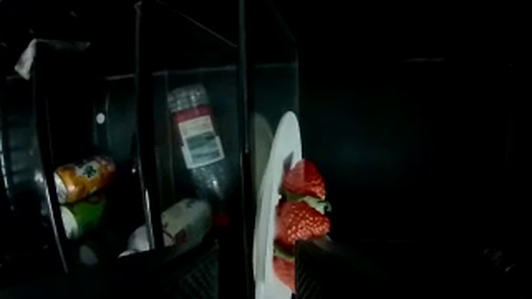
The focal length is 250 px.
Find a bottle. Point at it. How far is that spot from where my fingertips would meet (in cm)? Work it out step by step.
Where the fingertips would meet: pixel (274, 236), depth ≈ 11.0 cm
Bottle: pixel (191, 103), depth ≈ 38.0 cm
Ahead = object depth - fingertip depth = 38.0 - 11.0 = 27.0 cm
Right of the fingertips ≈ -11.0 cm
Down from the fingertips ≈ -8.1 cm
Total distance = √(ahead² + right² + down²) = √(27.0² + (-11.0)² + (-8.1)²) = 30.3 cm
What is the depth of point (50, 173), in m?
0.201
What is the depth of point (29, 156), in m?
0.377
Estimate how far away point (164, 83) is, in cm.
39.5
